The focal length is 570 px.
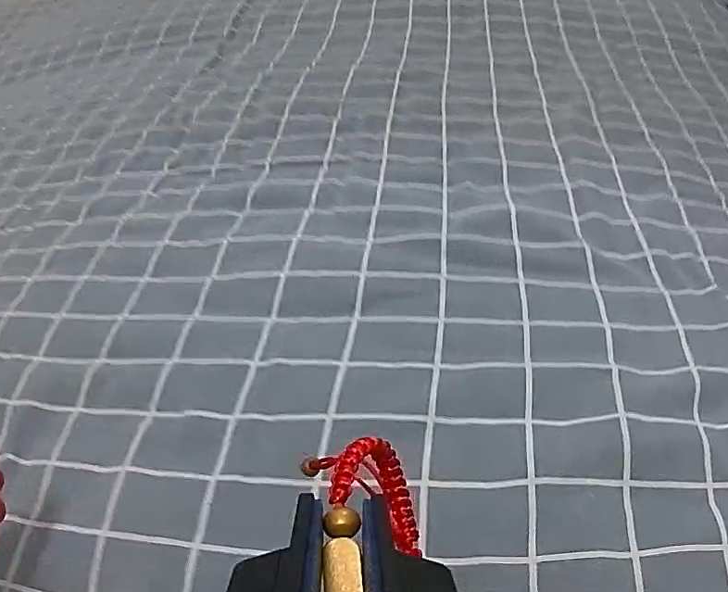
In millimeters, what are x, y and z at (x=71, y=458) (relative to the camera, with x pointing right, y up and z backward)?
(-156, -82, -267)

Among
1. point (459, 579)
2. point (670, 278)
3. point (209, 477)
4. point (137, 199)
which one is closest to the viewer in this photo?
point (459, 579)

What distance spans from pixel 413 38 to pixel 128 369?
20.76 inches

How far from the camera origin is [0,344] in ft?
1.089

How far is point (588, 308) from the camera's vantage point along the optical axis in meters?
0.330

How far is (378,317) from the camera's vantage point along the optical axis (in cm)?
33.2

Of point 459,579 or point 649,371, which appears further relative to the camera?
point 649,371

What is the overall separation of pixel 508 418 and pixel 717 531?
4.77 inches

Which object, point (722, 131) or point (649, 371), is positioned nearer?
point (649, 371)

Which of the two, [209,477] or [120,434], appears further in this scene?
[120,434]

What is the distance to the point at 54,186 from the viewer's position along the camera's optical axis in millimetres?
486

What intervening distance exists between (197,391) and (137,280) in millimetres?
117

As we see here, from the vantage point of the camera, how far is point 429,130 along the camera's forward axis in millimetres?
495

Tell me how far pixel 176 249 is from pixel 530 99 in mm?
369

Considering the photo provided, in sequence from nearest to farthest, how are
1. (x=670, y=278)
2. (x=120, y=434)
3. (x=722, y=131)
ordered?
(x=120, y=434) → (x=670, y=278) → (x=722, y=131)

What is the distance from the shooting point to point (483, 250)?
1.224ft

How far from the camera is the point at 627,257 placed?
0.366 m

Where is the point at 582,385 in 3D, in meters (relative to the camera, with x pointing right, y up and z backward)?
(0.115, -0.045, -0.284)

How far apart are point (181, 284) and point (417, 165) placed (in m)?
0.211

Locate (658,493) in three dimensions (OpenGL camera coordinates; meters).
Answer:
(0.142, -0.089, -0.234)

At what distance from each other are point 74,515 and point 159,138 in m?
0.392

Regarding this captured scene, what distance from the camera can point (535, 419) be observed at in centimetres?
27.0

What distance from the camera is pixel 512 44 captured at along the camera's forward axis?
2.067 feet
